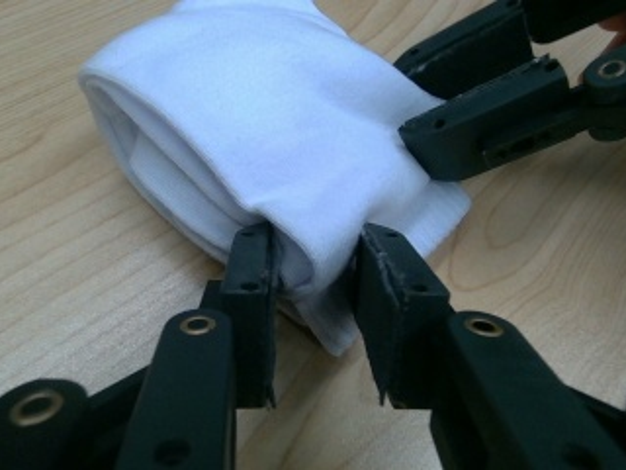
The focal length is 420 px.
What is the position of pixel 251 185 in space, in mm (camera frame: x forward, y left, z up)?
(82, 12, 10)

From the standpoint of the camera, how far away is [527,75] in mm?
102

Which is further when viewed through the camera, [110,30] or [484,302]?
[110,30]

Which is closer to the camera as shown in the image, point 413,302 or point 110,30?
point 413,302

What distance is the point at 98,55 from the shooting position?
8.6 centimetres

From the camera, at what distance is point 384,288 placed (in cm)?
7.4

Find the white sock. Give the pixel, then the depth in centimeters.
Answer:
(270, 126), 8.9 centimeters

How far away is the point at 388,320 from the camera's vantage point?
0.073m

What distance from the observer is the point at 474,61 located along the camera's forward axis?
129 mm

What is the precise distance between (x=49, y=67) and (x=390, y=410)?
0.536 feet

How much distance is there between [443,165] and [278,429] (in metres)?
0.074

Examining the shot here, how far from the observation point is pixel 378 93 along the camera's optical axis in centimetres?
10.5

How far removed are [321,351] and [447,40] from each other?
9.6 cm

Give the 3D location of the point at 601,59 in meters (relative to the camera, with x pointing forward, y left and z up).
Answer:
(0.099, -0.063, 0.039)

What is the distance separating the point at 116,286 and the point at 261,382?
59 millimetres

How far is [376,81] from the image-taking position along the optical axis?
105mm

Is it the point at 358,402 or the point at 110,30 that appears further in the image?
the point at 110,30

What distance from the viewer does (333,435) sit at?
99 millimetres
